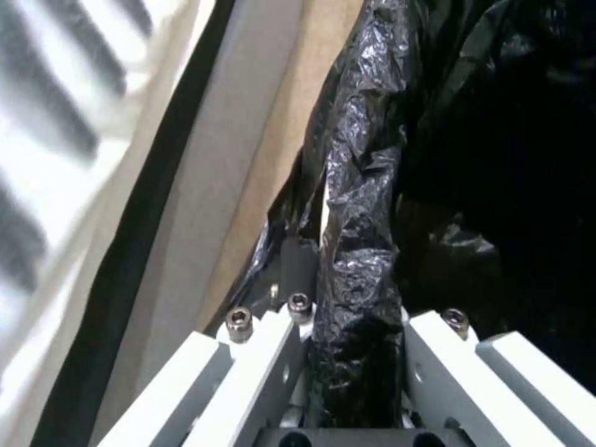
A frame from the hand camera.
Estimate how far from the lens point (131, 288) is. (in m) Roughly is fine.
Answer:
Maybe 0.35 m.
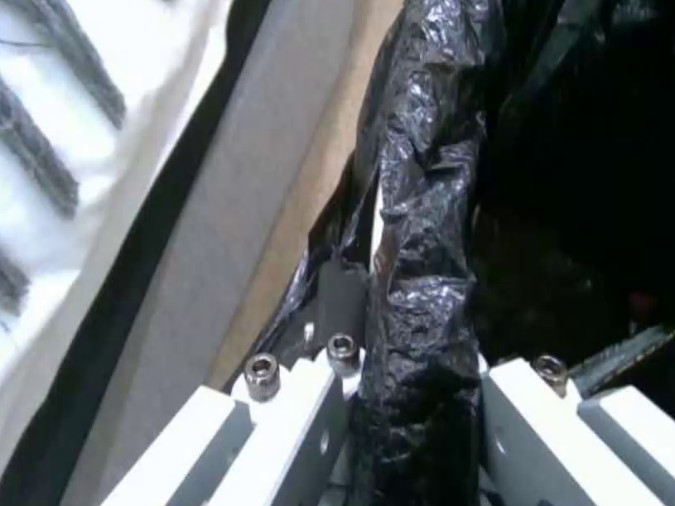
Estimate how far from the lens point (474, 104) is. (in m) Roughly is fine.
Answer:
Maybe 0.12 m.
